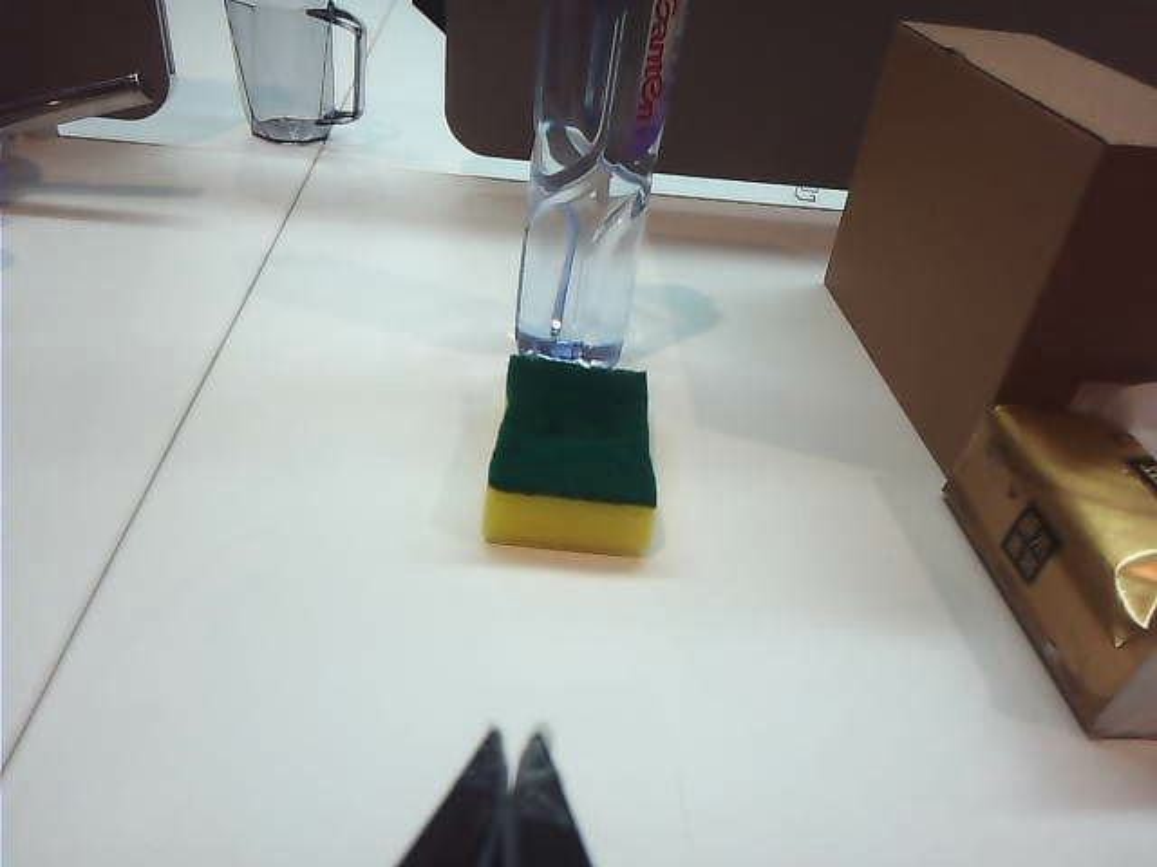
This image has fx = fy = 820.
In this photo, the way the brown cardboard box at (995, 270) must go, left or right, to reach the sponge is left.
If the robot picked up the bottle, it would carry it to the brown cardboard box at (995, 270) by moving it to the right in the frame.
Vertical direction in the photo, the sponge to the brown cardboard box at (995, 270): up.
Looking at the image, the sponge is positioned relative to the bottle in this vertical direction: down.
